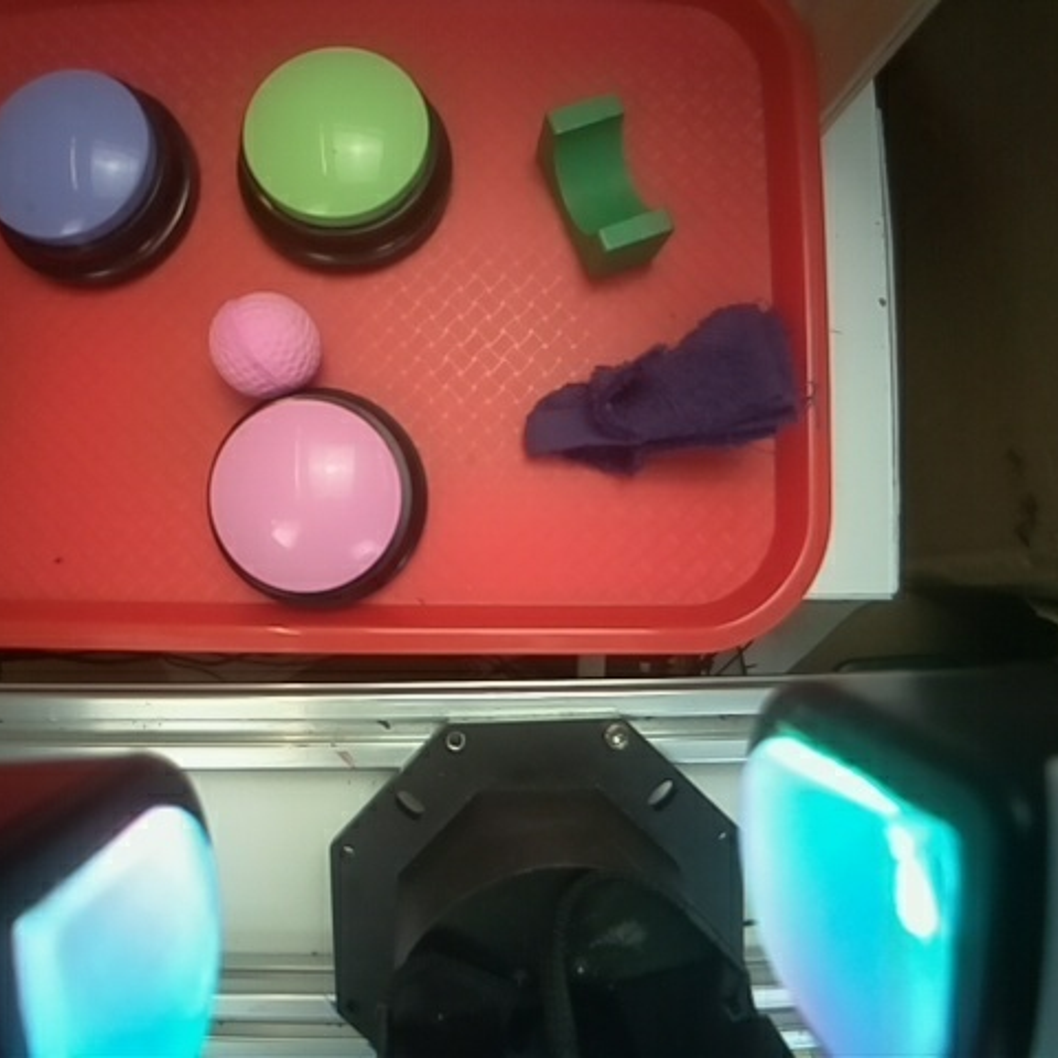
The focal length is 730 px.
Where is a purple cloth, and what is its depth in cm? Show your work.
Pixel: (717, 391)
Endpoints: (525, 432), (789, 360)
Size in pixels = √((789 - 525)² + (432 - 360)²) = 274 px
True size ≈ 10.3 cm
Distance from the camera = focal length · true size / size in pixels = 730 · 10.3 / 274 = 27.4 cm
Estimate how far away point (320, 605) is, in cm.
28.6
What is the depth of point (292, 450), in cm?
26.5
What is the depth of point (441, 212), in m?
0.302
